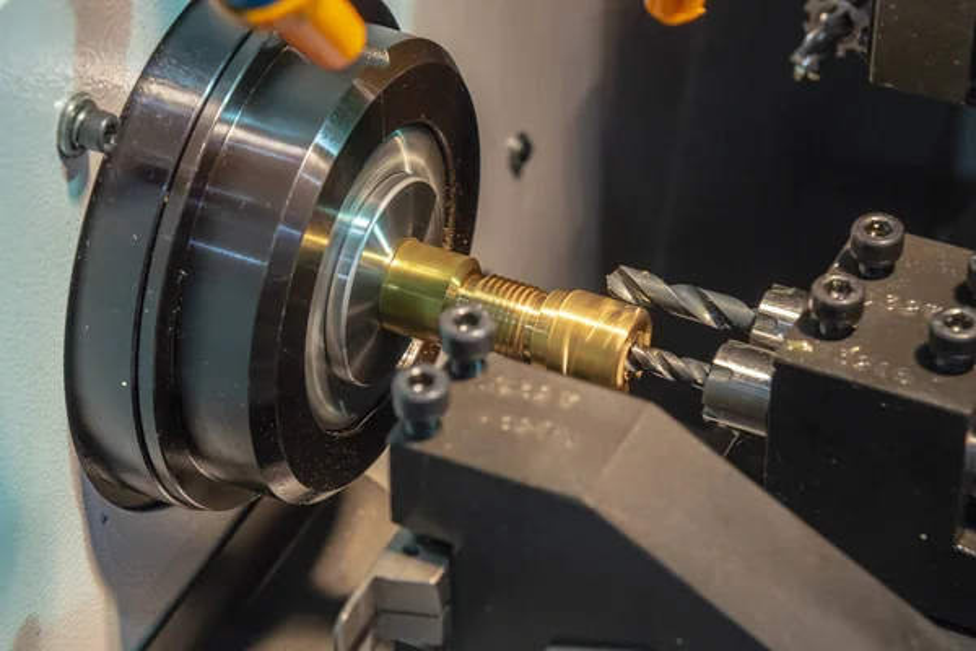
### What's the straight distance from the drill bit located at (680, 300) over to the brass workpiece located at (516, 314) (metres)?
0.047m

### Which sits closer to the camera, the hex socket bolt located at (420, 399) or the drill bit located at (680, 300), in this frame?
the hex socket bolt

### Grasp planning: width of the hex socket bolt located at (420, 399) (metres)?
0.011m

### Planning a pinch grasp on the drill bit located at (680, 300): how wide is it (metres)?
0.008m

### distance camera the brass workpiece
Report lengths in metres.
0.464m

